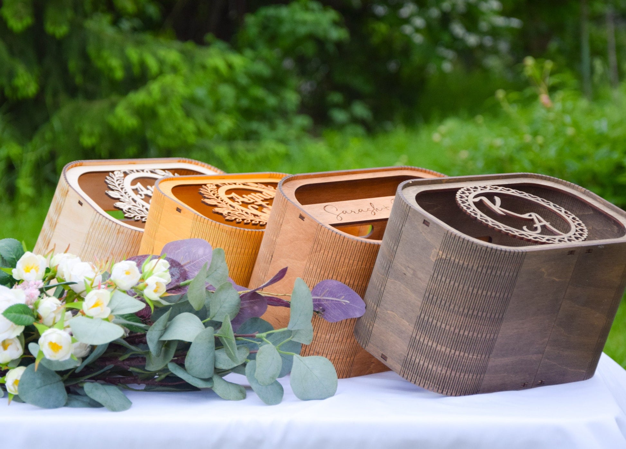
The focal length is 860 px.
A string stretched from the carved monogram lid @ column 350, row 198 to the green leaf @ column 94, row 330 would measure 477 mm.
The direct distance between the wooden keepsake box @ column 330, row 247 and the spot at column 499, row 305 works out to 219 mm.
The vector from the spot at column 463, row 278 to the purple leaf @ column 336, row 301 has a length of 155 mm.
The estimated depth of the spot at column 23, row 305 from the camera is 891 mm.
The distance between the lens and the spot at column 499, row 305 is 929 mm.
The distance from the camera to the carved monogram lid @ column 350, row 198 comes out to 1232 mm.
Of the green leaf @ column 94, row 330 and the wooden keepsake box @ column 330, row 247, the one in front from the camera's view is the green leaf.
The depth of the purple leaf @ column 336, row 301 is 1002 mm.
